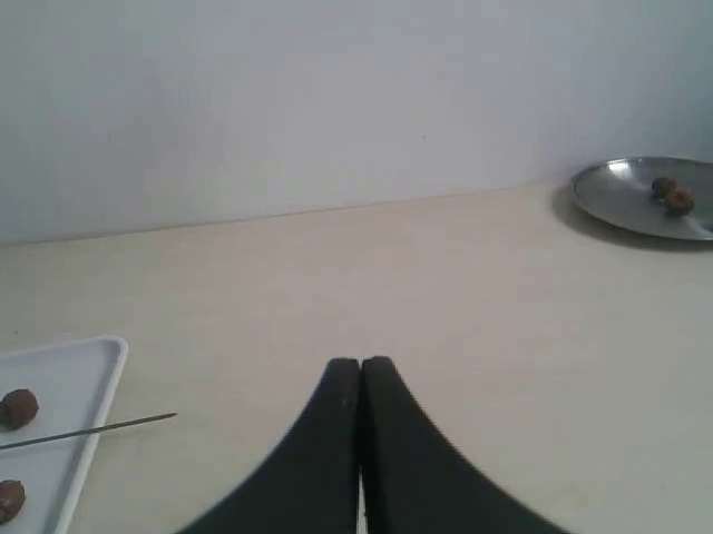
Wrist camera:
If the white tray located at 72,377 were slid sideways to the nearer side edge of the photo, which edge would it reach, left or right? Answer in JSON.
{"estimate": "left"}

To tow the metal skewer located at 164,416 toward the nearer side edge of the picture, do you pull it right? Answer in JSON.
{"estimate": "no"}

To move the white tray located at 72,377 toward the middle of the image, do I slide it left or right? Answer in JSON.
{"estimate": "right"}

